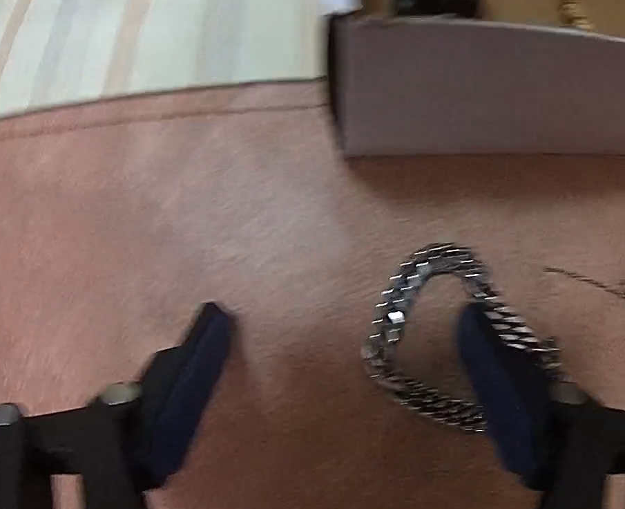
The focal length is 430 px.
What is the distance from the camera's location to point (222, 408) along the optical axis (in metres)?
0.125

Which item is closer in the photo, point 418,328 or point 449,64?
point 449,64

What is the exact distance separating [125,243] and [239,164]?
0.158 feet

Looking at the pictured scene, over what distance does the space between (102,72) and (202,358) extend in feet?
0.410

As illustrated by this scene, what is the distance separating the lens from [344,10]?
0.065 metres

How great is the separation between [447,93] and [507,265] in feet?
0.207

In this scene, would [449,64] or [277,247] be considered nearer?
[449,64]

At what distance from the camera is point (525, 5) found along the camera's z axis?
138 mm

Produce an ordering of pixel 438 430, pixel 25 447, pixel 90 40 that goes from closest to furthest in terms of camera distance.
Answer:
1. pixel 25 447
2. pixel 438 430
3. pixel 90 40

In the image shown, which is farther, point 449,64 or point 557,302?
point 557,302

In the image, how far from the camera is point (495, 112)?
0.098m

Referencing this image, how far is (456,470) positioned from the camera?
0.117 m

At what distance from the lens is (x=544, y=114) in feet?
0.322

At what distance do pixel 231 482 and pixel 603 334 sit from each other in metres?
0.132

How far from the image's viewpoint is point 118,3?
15.4 centimetres

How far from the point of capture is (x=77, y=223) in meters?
0.138

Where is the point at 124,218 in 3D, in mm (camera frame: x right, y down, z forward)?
(-65, -11, 137)

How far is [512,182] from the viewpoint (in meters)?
0.129

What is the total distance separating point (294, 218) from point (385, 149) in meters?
0.036

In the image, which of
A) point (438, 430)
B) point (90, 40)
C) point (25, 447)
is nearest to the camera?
point (25, 447)

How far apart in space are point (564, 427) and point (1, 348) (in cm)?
18.4

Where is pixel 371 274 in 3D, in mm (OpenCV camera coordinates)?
(18, 6, 128)

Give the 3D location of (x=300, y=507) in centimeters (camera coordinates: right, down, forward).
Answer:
(-0.5, 8.2, 11.9)
